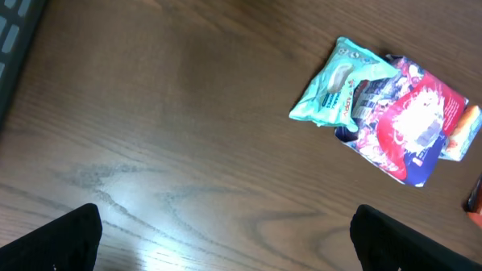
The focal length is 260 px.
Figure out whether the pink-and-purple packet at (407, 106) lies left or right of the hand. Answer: right
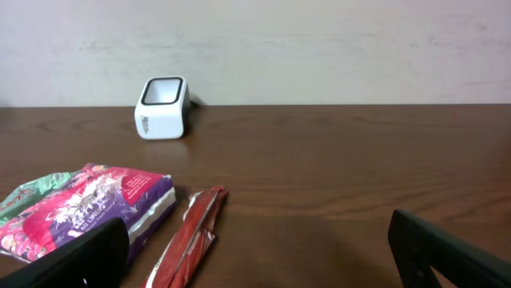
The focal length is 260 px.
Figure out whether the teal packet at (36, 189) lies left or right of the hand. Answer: left
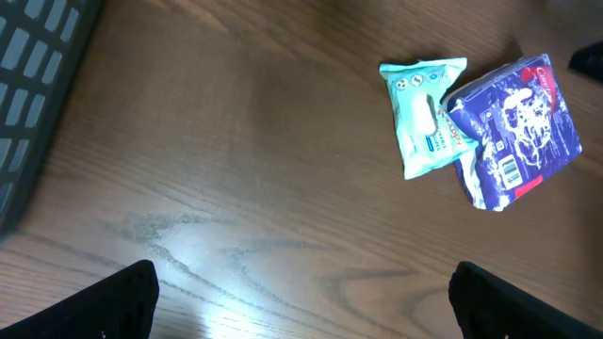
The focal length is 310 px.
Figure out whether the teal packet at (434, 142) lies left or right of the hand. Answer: right
